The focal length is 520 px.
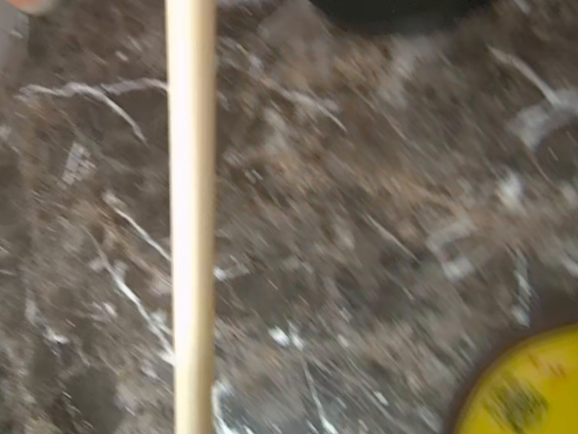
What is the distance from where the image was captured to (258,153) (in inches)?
14.50

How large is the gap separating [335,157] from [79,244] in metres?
0.243

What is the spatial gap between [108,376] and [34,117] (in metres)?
0.291

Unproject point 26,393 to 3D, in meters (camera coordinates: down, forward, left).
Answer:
(0.146, 0.424, 0.234)

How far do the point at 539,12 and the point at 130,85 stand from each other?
0.316 metres

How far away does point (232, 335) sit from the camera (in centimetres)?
34.4

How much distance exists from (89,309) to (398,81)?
287 millimetres

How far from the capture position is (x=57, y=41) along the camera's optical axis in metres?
0.533

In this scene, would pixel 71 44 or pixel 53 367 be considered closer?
pixel 53 367

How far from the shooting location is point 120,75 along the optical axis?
464mm

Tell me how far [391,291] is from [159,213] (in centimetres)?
18.9

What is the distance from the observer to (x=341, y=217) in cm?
32.8

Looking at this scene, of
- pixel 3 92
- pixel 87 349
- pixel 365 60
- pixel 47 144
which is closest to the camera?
pixel 365 60

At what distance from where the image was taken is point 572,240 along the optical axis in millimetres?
273

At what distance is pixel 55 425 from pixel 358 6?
37.3 centimetres

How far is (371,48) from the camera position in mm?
346

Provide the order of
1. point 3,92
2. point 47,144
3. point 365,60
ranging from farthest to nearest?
point 3,92, point 47,144, point 365,60

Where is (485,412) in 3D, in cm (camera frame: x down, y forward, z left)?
(8.4, 26.2, -8.7)

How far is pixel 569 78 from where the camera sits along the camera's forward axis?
29.0cm

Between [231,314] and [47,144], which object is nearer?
[231,314]

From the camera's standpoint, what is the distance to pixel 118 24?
0.485 metres

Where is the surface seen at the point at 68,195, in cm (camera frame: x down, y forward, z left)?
(-1.9, 46.0, 21.1)

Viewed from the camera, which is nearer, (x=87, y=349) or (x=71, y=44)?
(x=87, y=349)
